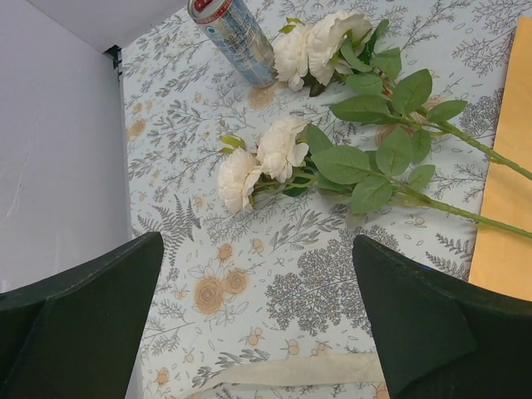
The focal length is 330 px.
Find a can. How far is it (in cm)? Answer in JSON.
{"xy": [228, 22], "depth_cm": 32.8}
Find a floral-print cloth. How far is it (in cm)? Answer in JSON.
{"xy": [258, 286], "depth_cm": 37.2}
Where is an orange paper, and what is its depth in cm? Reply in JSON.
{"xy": [501, 266], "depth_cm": 27.1}
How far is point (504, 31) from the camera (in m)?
0.32
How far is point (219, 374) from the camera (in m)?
0.37
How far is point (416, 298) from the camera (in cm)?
9.0
